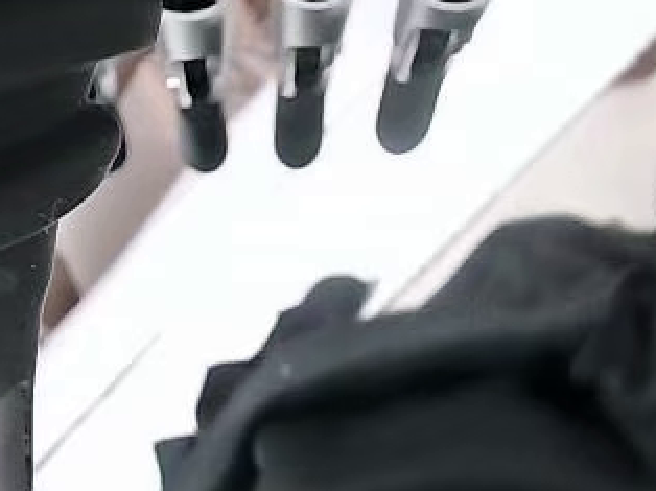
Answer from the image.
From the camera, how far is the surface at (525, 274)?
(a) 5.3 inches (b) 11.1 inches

(b)

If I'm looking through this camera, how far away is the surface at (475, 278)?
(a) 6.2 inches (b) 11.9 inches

(b)

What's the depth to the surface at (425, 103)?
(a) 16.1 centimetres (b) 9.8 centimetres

(a)

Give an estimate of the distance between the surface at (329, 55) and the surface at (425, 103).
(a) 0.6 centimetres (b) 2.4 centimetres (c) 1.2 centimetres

(b)

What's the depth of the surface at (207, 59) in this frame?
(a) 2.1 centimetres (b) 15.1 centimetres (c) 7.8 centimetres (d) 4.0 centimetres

(b)

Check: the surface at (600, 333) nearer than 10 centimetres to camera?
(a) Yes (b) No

(b)

